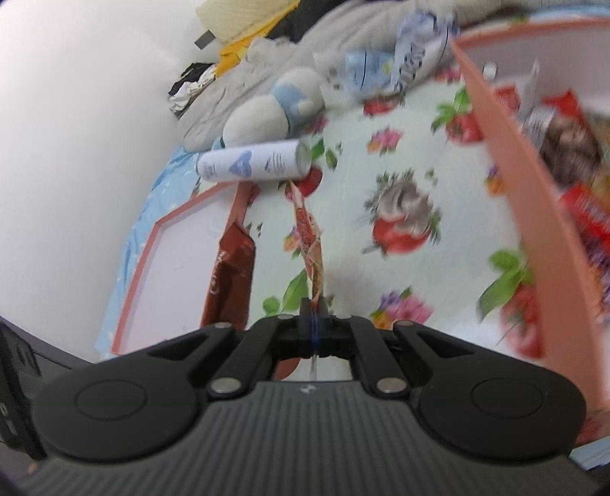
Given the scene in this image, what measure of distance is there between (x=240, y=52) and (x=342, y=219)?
1562 mm

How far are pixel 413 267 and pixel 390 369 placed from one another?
0.21m

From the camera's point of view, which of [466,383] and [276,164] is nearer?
[466,383]

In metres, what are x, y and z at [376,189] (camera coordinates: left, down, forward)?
(-0.083, -0.056, 0.342)

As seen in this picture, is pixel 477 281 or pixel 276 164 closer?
pixel 477 281

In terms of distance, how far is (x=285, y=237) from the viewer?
38.6 centimetres

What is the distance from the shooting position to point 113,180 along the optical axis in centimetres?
126.0

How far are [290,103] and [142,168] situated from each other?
137.2 centimetres

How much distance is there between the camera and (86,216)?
43.02 inches

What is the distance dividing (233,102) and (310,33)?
0.28 meters

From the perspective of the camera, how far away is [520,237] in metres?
0.20

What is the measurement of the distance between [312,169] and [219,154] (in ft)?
0.54

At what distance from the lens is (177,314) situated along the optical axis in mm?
433

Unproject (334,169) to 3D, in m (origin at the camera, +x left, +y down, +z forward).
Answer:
(-0.036, -0.095, 0.409)

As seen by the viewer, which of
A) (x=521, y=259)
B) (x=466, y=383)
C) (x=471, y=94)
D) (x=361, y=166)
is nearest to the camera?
(x=466, y=383)

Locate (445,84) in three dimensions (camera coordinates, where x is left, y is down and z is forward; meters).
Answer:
(-0.220, -0.244, 0.374)

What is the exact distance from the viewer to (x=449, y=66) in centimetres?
39.1

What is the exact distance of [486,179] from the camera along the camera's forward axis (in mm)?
258

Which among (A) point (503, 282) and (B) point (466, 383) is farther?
(A) point (503, 282)

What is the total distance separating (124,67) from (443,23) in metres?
1.95

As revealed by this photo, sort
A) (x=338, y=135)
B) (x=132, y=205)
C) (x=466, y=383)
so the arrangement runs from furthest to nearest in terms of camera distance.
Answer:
1. (x=132, y=205)
2. (x=338, y=135)
3. (x=466, y=383)

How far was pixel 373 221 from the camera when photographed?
0.32 meters

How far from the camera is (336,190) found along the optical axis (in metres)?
0.38
